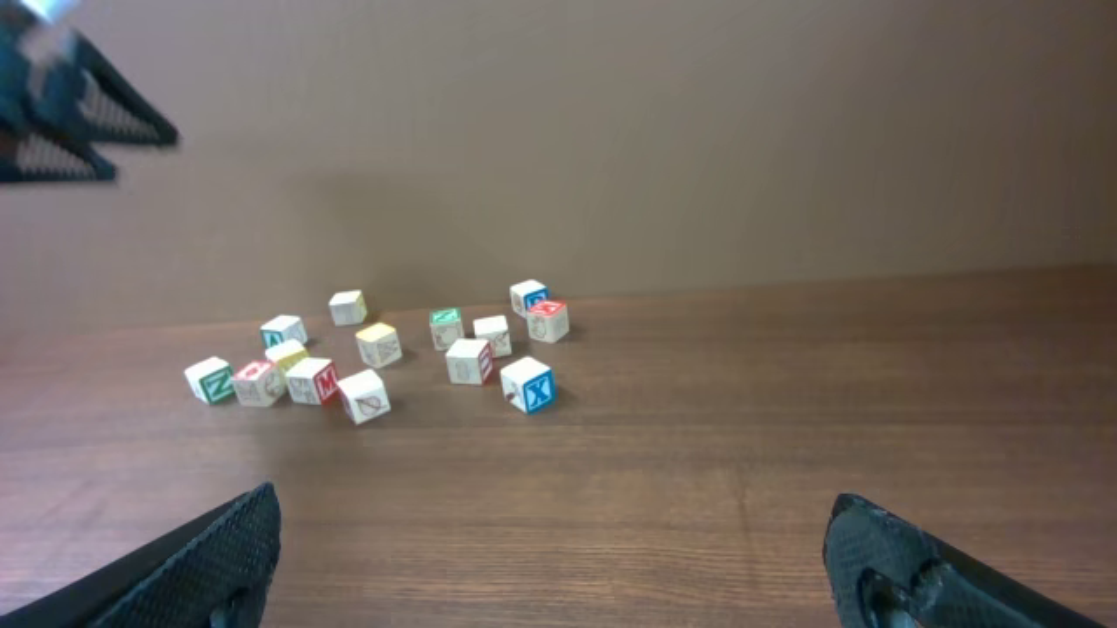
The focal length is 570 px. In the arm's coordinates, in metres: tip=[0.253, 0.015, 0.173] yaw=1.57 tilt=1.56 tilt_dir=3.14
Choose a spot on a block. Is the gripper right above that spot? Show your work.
Block: at (526, 375)
Where the gripper would land: below the picture
Error right in the picture ≈ -0.039 m
Error up in the picture ≈ 0.312 m
Picture right, in the arm's axes = (cos(yaw), sin(yaw)) = (cos(1.57), sin(1.57)) = (0.001, 1.000)
Picture up, in the arm's axes = (-sin(yaw), cos(yaw)) = (-1.000, 0.001)
Move = error right · picture right + error up · picture up = -0.039 · (0.001, 1.000) + 0.312 · (-1.000, 0.001) = (-0.312, -0.039) m
Target = tip + move = (0.253, 0.015) + (-0.312, -0.039) = (-0.059, -0.024) m
Distance to move = √((-0.312)² + (-0.039)²) = 0.314 m
Lined up (within 0.02 m)? 0.314 ≥ 0.02, so no
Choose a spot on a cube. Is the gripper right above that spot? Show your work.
Cube: at (472, 351)
Where the gripper would land: below the picture
Error right in the picture ≈ -0.090 m
Error up in the picture ≈ 0.363 m
Picture right, in the arm's axes = (cos(yaw), sin(yaw)) = (cos(1.57), sin(1.57)) = (0.001, 1.000)
Picture up, in the arm's axes = (-sin(yaw), cos(yaw)) = (-1.000, 0.001)
Move = error right · picture right + error up · picture up = -0.090 · (0.001, 1.000) + 0.363 · (-1.000, 0.001) = (-0.363, -0.090) m
Target = tip + move = (0.253, 0.015) + (-0.363, -0.090) = (-0.110, -0.075) m
Distance to move = √((-0.363)² + (-0.090)²) = 0.374 m
Lined up (within 0.02 m)? 0.374 ≥ 0.02, so no
